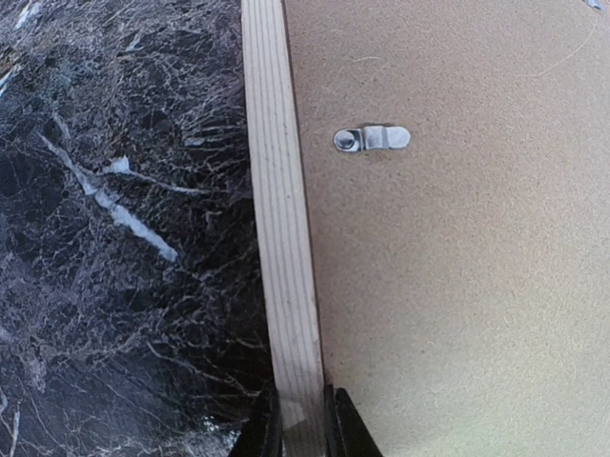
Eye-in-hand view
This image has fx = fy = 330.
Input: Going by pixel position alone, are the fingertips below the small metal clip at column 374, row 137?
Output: Yes.
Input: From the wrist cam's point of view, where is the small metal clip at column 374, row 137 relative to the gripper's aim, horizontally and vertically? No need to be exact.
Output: Jog 2 cm right and 7 cm up.
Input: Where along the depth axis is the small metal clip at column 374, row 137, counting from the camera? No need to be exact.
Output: Close to 10 cm.
